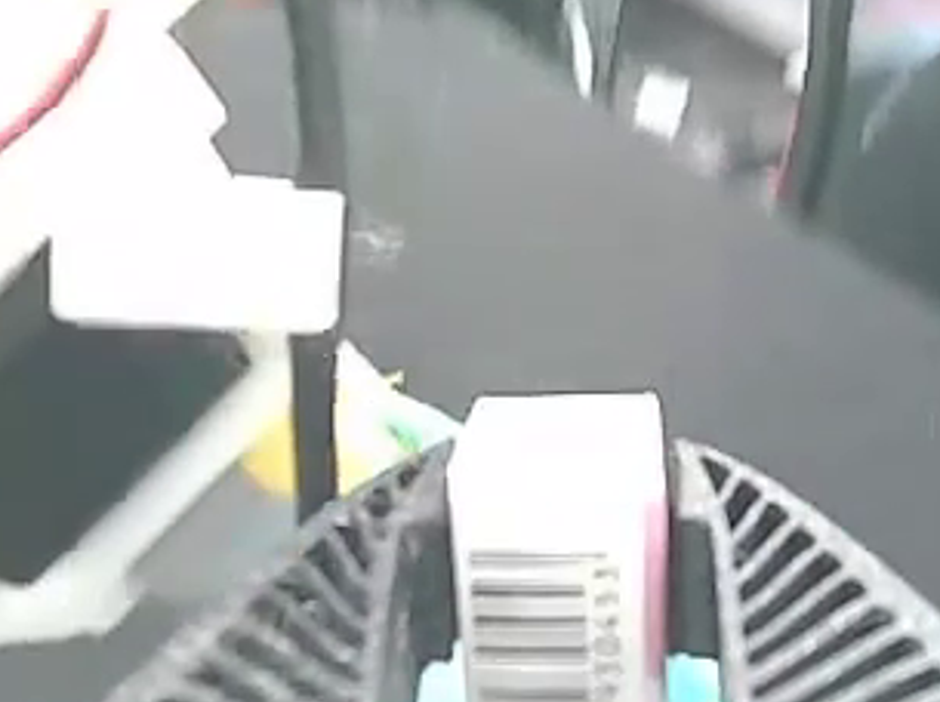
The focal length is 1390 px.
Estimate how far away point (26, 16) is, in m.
0.111
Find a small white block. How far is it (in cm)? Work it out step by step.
Position in the image: (562, 660)
Opposite edges: (466, 692), (664, 692)
Size in pixels = 664 - 466 = 198 px
True size ~ 1.7 cm
Depth = focal length * true size / size in pixels = 1390 * 1.7 / 198 = 11.9 cm
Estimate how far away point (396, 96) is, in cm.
67.0
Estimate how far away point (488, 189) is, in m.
0.600
